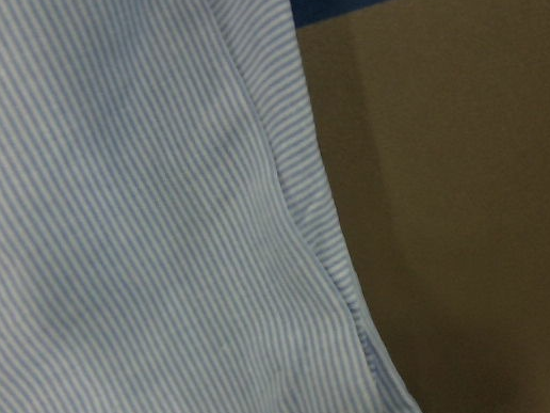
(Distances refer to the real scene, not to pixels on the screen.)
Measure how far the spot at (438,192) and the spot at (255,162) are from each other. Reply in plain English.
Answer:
My estimate is 5.8 centimeters.
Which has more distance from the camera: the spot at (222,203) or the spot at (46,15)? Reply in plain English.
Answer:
The spot at (222,203) sits farther back.
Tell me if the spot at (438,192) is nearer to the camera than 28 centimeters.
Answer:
Yep.
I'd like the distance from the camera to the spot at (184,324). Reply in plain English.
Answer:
16.3 centimeters or so.
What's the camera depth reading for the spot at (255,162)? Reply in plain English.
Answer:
Its depth is about 15.7 centimeters.
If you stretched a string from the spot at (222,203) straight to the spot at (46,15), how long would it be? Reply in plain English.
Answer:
7.3 centimeters or so.
